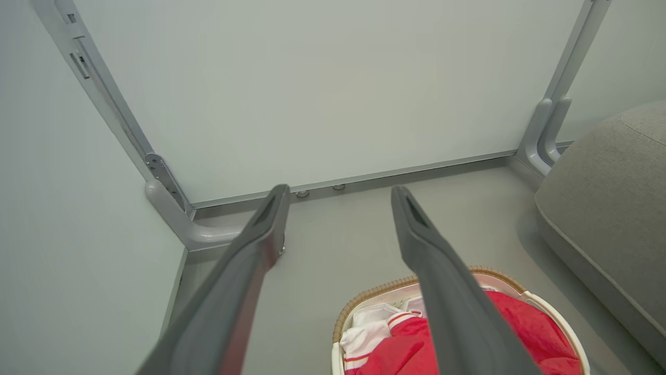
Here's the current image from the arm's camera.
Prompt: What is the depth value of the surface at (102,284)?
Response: 30.8 centimeters.

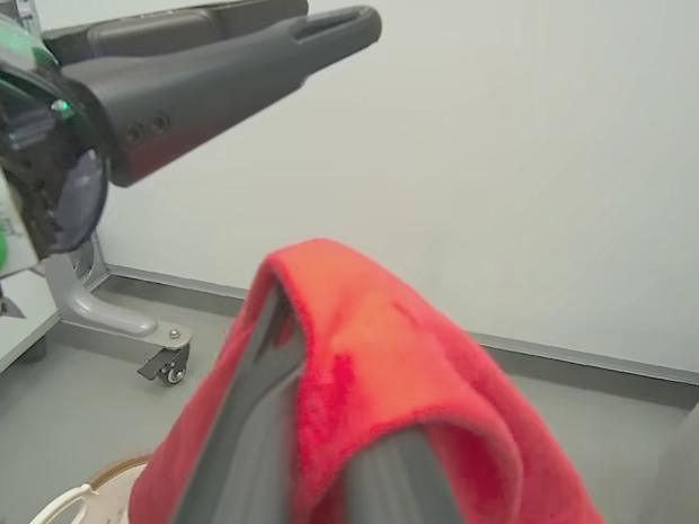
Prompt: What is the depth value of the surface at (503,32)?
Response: 56.7 centimeters.

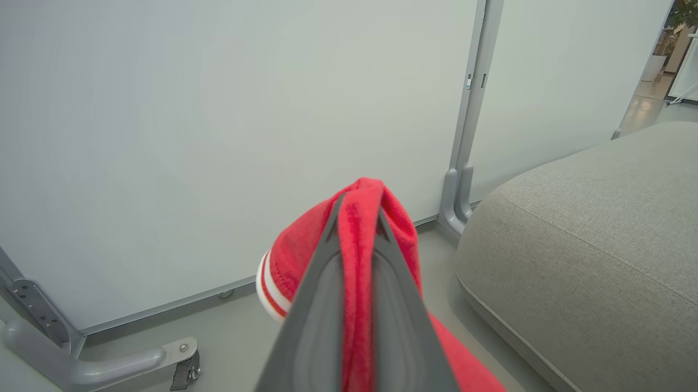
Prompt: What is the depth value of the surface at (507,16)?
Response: 62.4 centimeters.

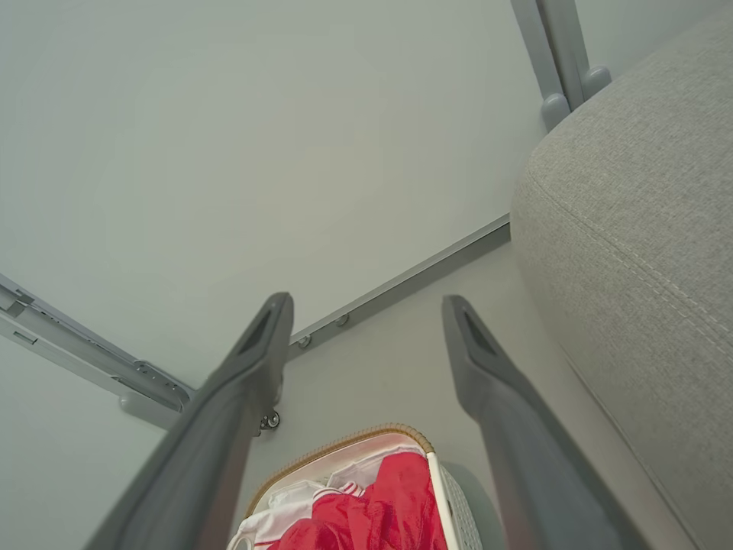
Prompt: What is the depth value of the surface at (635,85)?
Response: 30.2 centimeters.

